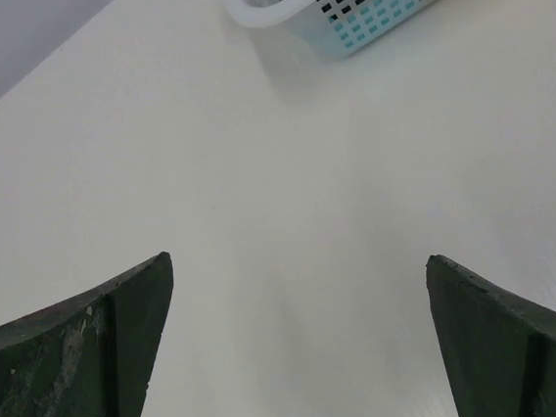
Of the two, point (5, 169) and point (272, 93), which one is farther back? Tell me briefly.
That's point (5, 169).
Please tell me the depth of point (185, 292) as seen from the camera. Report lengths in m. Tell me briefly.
0.355 m or so.
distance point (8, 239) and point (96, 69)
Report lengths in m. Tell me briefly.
Best guess: 0.229 m.
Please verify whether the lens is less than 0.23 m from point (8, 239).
No
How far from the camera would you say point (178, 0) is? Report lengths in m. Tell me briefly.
About 0.496 m from the camera.
